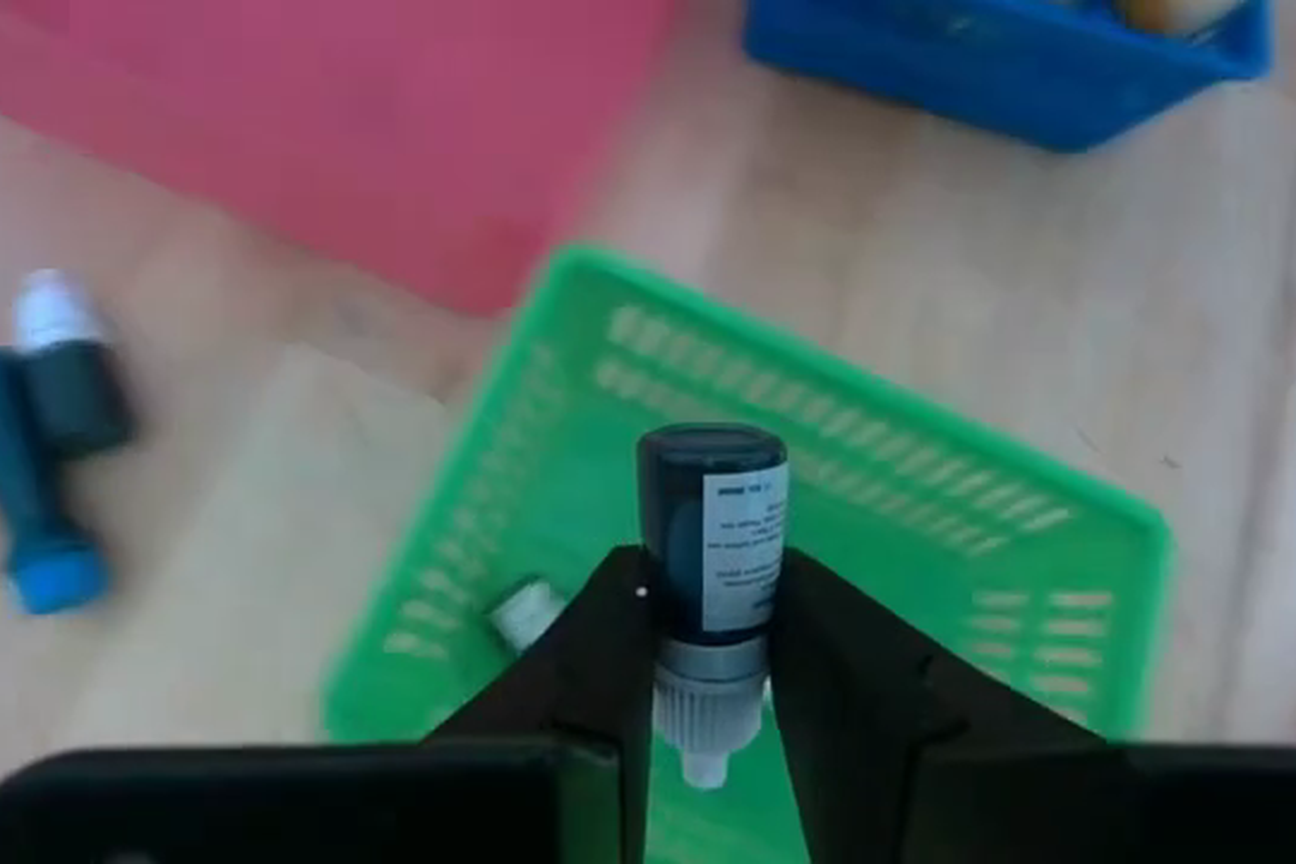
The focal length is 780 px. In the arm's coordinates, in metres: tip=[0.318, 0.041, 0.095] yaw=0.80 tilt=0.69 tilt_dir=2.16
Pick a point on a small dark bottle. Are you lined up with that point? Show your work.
Small dark bottle: pixel (711, 541)
Going straight down, the gripper lands at: (704, 575)
Offset right in the picture ≈ -0.004 m
Offset up in the picture ≈ 0.001 m
Picture right, in the arm's axes = (cos(yaw), sin(yaw)) = (cos(0.80), sin(0.80)) = (0.697, 0.717)
Picture up, in the arm's axes = (-sin(yaw), cos(yaw)) = (-0.717, 0.697)
Move = offset right × picture right + offset up × picture up = -0.004 × (0.697, 0.717) + 0.001 × (-0.717, 0.697) = (-0.004, -0.002) m
Target = tip + move = (0.318, 0.041) + (-0.004, -0.002) = (0.314, 0.039) m
Length of the move = √((-0.004)² + (-0.002)²) = 0.004 m
Lined up (within 0.02 m)? 0.004 < 0.02, so yes
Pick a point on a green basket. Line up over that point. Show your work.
Green basket: pixel (1011, 541)
Going straight down, the gripper lands at: (704, 575)
Offset right in the picture ≈ 0.103 m
Offset up in the picture ≈ 0.022 m
Picture right, in the arm's axes = (cos(yaw), sin(yaw)) = (cos(0.80), sin(0.80)) = (0.697, 0.717)
Picture up, in the arm's axes = (-sin(yaw), cos(yaw)) = (-0.717, 0.697)
Move = offset right × picture right + offset up × picture up = 0.103 × (0.697, 0.717) + 0.022 × (-0.717, 0.697) = (0.056, 0.089) m
Target = tip + move = (0.318, 0.041) + (0.056, 0.089) = (0.374, 0.130) m
Length of the move = √(0.056² + 0.089²) = 0.105 m
Already lined up (within 0.02 m)? 0.105 ≥ 0.02, so no
